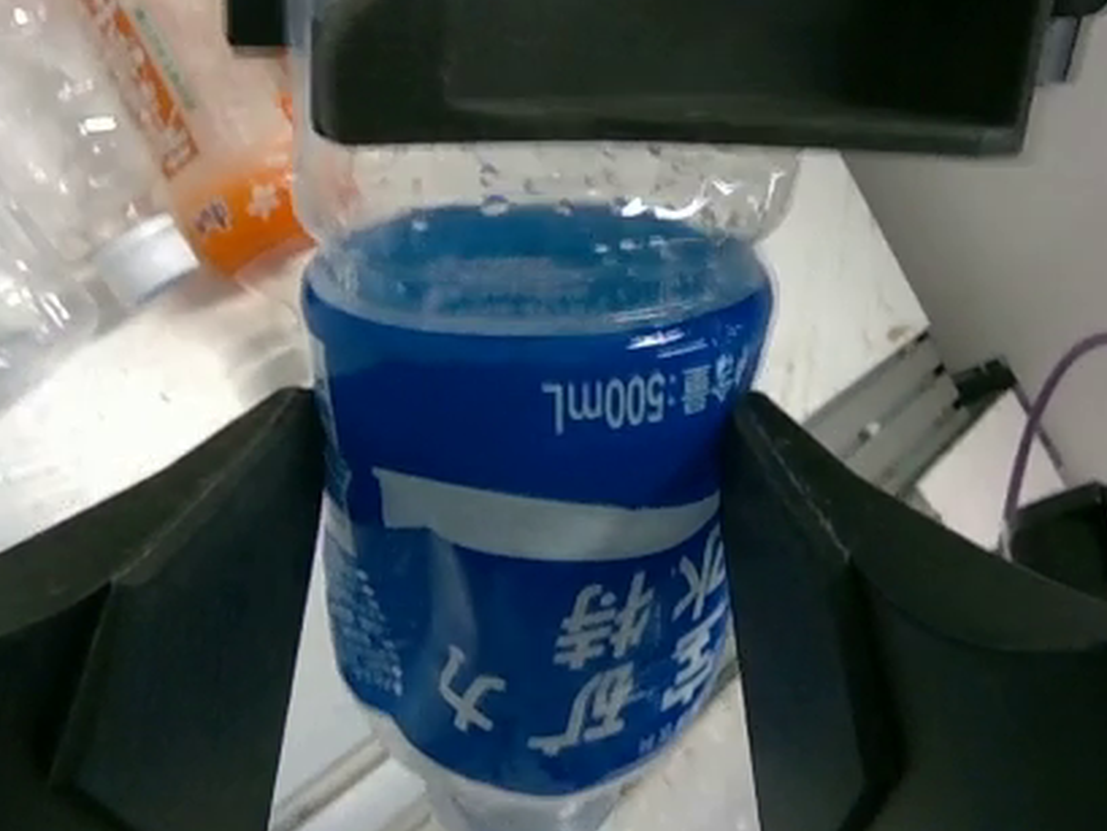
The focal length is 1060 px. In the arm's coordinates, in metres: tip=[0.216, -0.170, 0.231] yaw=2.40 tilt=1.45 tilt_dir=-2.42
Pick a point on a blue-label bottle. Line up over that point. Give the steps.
Blue-label bottle: at (531, 526)
Going straight down, the gripper lands at: (518, 412)
Offset right in the image ≈ -0.005 m
Offset up in the image ≈ -0.020 m
Image right, in the arm's axes = (cos(yaw), sin(yaw)) = (cos(2.40), sin(2.40)) = (-0.737, 0.675)
Image up, in the arm's axes = (-sin(yaw), cos(yaw)) = (-0.675, -0.737)
Move = offset right × image right + offset up × image up = -0.005 × (-0.737, 0.675) + (-0.020) × (-0.675, -0.737) = (0.017, 0.011) m
Target = tip + move = (0.216, -0.170) + (0.017, 0.011) = (0.233, -0.159) m
Distance to move = √(0.017² + 0.011²) = 0.02025 m
Already lined up (within 0.02 m)? 0.02025 ≥ 0.02, so no
